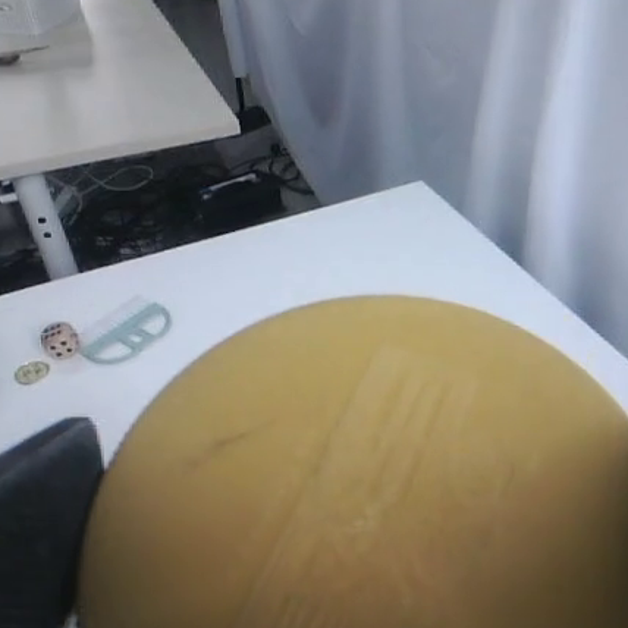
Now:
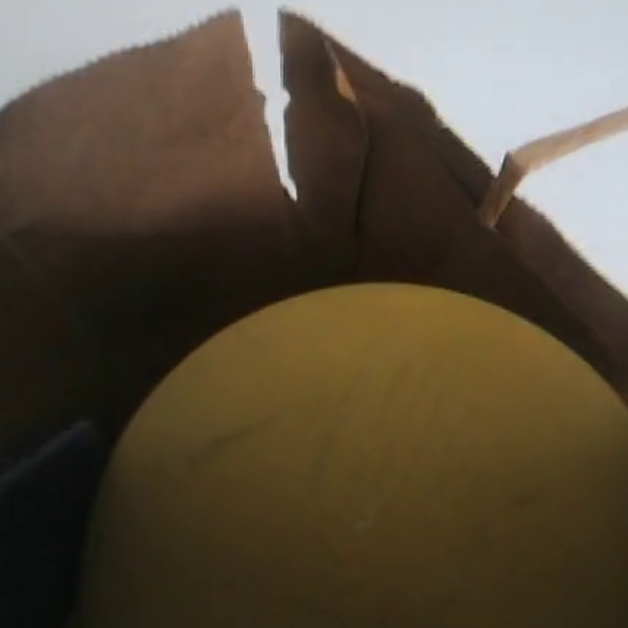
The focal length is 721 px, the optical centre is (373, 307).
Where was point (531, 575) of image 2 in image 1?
on the gripper
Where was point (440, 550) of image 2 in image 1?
on the gripper
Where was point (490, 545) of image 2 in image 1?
on the gripper
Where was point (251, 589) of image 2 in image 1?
on the gripper
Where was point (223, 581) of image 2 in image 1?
on the gripper
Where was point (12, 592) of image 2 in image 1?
on the gripper
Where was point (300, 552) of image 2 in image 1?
on the gripper
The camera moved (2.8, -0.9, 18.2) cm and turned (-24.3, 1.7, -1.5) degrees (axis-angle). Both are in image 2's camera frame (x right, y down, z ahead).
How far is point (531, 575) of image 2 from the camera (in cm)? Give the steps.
Match in image 1: it moves with the camera, so can't triangulate
Depth ≈ 7.0 cm
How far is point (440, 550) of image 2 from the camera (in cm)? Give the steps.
Match in image 1: it moves with the camera, so can't triangulate
Depth ≈ 7.9 cm
